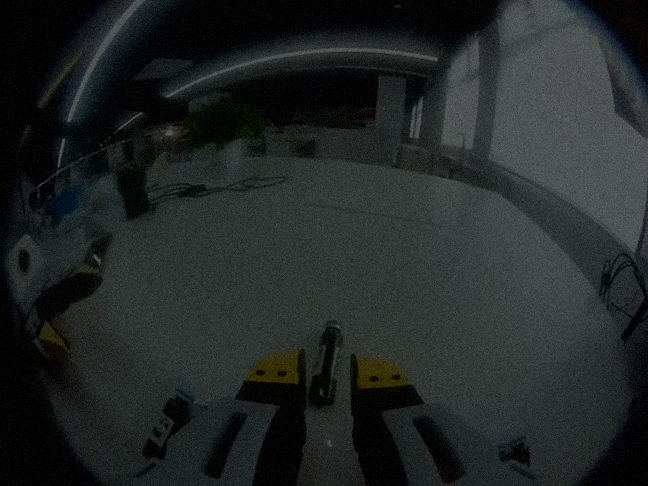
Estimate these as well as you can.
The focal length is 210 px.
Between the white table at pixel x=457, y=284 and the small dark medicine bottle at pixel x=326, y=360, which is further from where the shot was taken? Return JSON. {"value": "white table"}
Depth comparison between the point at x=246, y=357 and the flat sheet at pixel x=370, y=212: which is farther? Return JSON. {"value": "flat sheet at pixel x=370, y=212"}
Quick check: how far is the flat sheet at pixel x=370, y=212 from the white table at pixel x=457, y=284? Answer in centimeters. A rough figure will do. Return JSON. {"value_cm": 23}
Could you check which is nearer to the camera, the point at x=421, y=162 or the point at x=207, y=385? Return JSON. {"value": "point at x=207, y=385"}
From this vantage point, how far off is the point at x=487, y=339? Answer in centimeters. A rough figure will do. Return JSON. {"value_cm": 17}
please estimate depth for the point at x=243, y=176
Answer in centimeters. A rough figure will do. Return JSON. {"value_cm": 65}
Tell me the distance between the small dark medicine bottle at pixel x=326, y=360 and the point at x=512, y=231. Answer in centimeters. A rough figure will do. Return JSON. {"value_cm": 57}
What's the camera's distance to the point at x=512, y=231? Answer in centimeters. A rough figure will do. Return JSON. {"value_cm": 42}
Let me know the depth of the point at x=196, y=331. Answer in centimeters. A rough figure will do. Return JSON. {"value_cm": 16}
